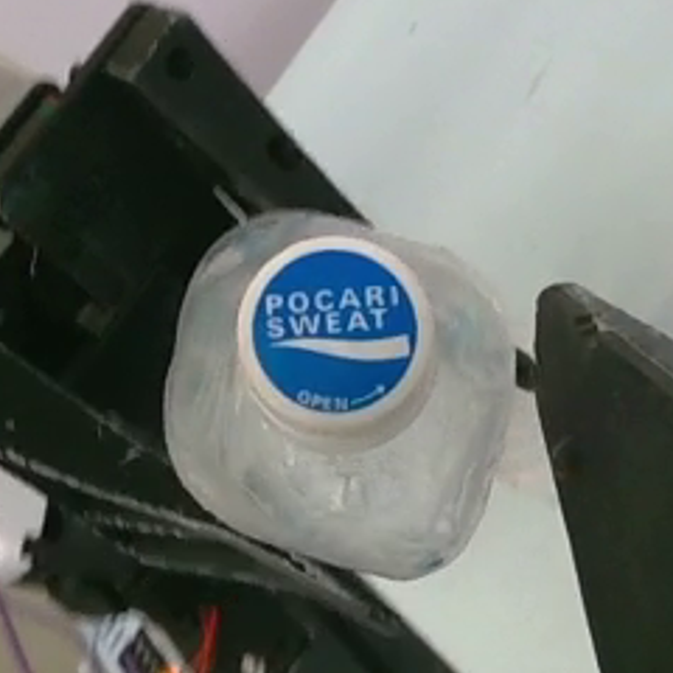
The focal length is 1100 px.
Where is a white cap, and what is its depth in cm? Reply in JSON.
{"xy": [335, 315], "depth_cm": 15.9}
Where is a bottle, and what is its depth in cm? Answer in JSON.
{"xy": [340, 396], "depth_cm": 15.7}
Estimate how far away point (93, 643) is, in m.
0.742
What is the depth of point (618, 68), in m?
0.698
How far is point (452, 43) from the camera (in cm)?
81.1
